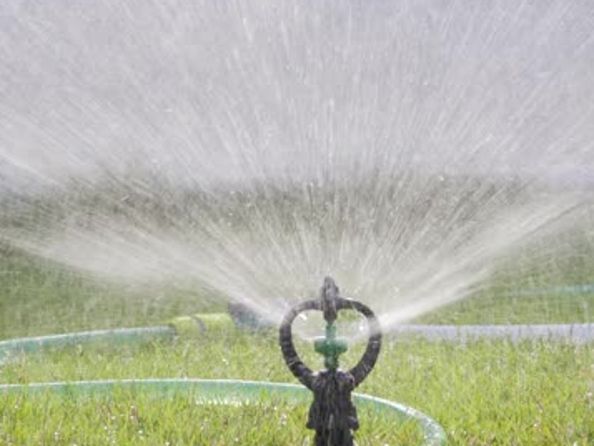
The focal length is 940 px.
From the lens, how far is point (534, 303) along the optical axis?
1203 cm

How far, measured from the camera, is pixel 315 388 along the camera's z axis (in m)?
3.84

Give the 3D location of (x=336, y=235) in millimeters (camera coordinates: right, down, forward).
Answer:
(696, 218, 16608)

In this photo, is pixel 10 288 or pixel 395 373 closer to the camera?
pixel 395 373

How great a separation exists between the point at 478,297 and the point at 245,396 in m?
7.90

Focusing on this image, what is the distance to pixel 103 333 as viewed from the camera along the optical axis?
28.7 ft

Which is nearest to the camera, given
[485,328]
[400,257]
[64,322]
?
[485,328]

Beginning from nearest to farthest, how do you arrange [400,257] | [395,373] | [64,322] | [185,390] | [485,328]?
[185,390] → [395,373] → [485,328] → [64,322] → [400,257]

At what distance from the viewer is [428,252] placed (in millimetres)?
17368

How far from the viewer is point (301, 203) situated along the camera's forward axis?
17316 mm

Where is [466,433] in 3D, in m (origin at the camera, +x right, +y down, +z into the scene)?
(0.82, 1.02, 4.65)

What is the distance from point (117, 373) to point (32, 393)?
4.50ft

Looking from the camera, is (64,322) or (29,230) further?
(29,230)

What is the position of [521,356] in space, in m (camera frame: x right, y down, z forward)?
(1.72, 1.03, 7.42)

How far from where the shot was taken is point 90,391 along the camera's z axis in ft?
17.8

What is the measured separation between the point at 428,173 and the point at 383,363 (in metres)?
11.2

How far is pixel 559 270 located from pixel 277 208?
5.10 meters

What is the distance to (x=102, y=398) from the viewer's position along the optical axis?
5.25 metres

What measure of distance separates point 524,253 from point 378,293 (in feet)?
31.6

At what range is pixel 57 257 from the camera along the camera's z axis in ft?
51.3

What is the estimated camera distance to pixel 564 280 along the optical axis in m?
14.9

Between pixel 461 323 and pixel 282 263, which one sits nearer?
pixel 461 323

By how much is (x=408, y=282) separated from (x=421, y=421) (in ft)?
26.0
